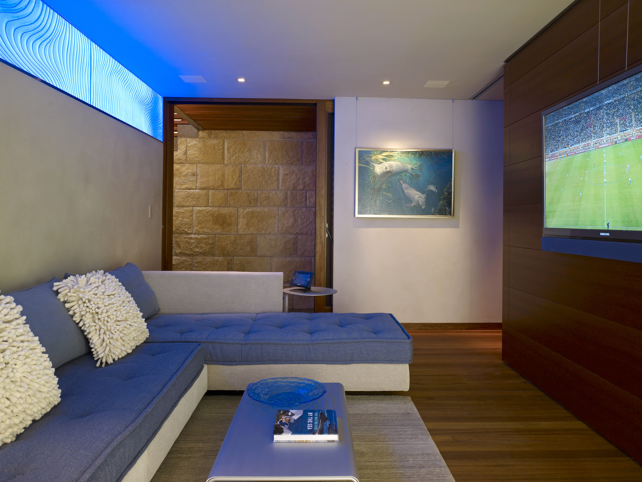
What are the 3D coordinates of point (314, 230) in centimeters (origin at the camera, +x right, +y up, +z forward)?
(-10, 16, 584)

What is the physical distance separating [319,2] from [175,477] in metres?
2.76

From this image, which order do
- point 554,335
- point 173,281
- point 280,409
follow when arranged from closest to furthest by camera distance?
point 280,409
point 554,335
point 173,281

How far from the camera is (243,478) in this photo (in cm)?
120

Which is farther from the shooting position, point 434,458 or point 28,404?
point 434,458

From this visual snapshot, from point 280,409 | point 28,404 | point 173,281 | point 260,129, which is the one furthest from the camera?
point 260,129

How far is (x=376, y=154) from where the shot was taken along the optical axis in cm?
450

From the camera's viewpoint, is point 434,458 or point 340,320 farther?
point 340,320

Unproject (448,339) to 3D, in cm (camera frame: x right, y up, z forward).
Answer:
(135, -103, 417)

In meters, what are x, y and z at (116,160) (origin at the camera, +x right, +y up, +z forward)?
(-1.73, 0.68, 3.35)

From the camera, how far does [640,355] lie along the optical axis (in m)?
1.92

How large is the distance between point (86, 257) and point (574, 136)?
11.1ft

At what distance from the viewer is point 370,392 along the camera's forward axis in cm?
273

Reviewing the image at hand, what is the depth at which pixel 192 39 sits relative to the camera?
306 centimetres

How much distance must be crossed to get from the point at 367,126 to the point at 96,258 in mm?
3063

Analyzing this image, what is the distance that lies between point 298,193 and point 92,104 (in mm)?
3106

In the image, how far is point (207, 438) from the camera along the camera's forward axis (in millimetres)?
2100

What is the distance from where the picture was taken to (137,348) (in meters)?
2.29

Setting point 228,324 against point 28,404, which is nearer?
point 28,404

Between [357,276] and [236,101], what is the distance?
242 cm

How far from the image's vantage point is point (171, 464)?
185cm

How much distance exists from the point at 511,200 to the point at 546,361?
1279mm

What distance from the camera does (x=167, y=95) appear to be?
14.5ft
